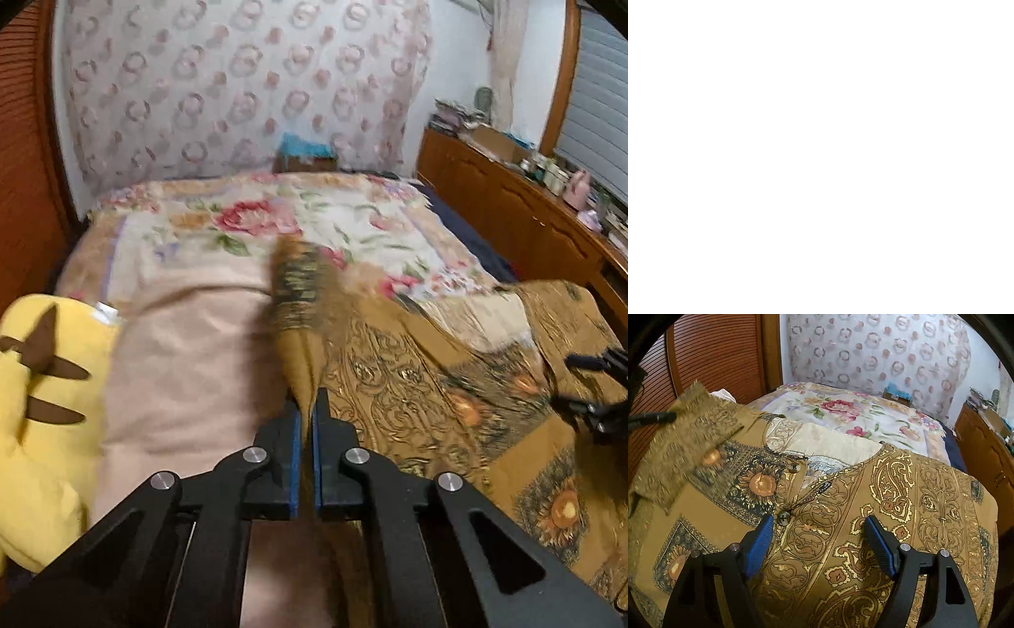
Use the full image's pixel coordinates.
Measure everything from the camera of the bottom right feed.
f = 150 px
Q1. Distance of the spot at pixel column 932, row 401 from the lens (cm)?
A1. approximately 100.7 cm

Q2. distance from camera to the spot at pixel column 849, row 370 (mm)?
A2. approximately 1200 mm

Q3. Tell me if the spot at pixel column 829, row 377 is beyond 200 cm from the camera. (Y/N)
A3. N

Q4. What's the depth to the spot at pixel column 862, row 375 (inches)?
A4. approximately 46.4 in

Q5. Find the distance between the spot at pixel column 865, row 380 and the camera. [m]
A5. approximately 1.208 m

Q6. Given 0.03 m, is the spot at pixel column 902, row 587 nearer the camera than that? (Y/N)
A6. N

